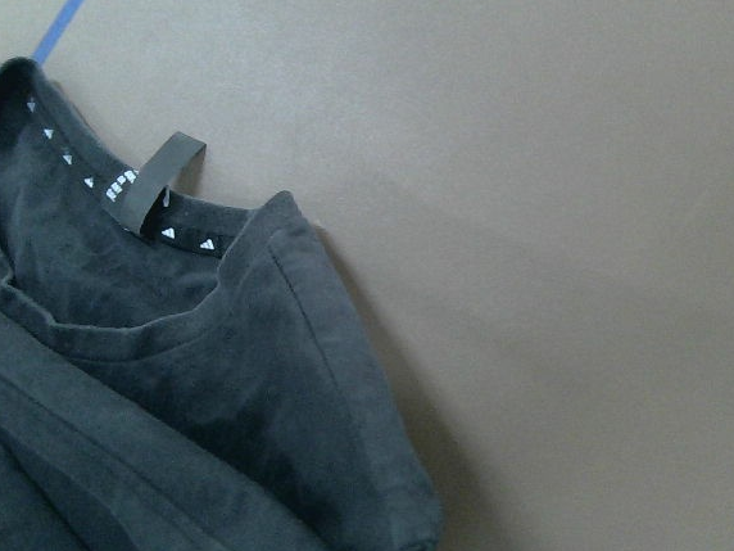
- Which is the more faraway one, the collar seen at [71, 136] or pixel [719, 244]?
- the collar seen at [71, 136]
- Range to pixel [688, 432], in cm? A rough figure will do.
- about 21 centimetres
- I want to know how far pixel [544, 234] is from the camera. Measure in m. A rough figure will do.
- about 0.23 metres
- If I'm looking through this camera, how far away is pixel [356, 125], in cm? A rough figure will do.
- about 26 centimetres
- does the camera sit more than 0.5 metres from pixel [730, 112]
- no
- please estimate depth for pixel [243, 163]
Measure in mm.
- about 275 millimetres
